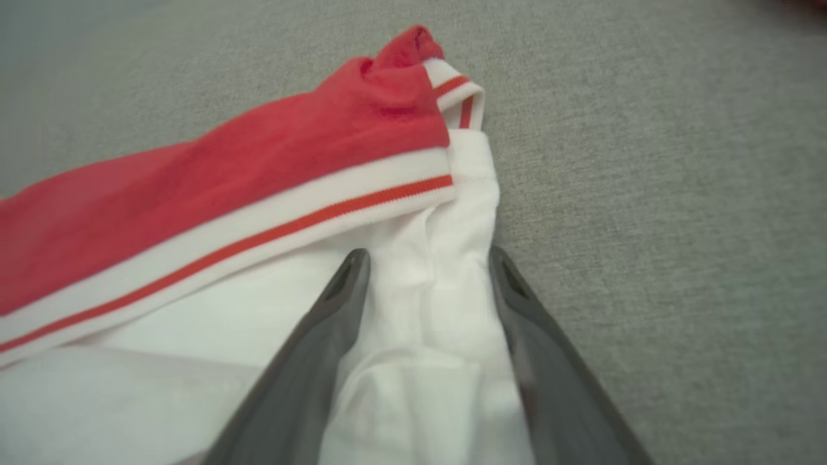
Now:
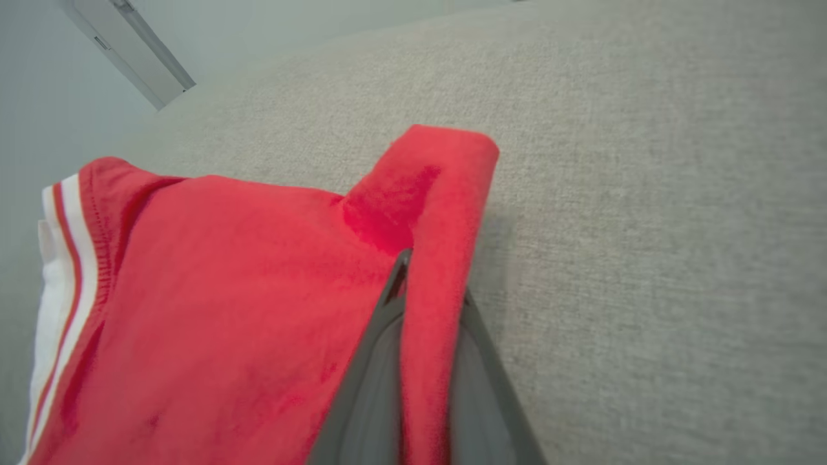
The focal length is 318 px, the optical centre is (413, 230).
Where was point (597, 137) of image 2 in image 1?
[237, 88]
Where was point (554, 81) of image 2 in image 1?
[229, 46]
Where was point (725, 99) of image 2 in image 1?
[327, 40]
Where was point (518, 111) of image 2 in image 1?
[195, 78]
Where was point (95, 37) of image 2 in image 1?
out of view
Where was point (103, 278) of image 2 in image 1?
out of view
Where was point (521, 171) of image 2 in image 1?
[180, 128]
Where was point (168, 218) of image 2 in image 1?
out of view
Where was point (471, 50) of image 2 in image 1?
[187, 28]
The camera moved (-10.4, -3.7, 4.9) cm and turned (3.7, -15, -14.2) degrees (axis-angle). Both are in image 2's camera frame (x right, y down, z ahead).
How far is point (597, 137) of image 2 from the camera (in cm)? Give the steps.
In image 1: (237, 88)
Lens distortion: small
Without the rotation = (237, 88) rotated by (-3.7, 15, 14.2) degrees = (368, 98)
Shift in x = 368 - 597 = -229 px
Pixels from centre = 368 - 413 = -45 px
Depth = (focal length * move right - pixels from centre * move ahead) / shift = (318 * (-10.4) - (-45) * 4.9) / (-229) = (-3307.2 - (-220.5)) / (-229) = -3086.7 / (-229) = 13.5 cm
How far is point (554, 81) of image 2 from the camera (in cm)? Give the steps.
In image 1: (229, 46)
Lens distortion: small
Without the rotation = (229, 46) rotated by (-3.7, 15, 14.2) degrees = (371, 62)
Shift in x = 371 - 554 = -183 px
Pixels from centre = 371 - 413 = -42 px
Depth = (focal length * move right - pixels from centre * move ahead) / shift = (318 * (-10.4) - (-42) * 4.9) / (-183) = (-3307.2 - (-205.8)) / (-183) = -3101.4 / (-183) = 16.9 cm
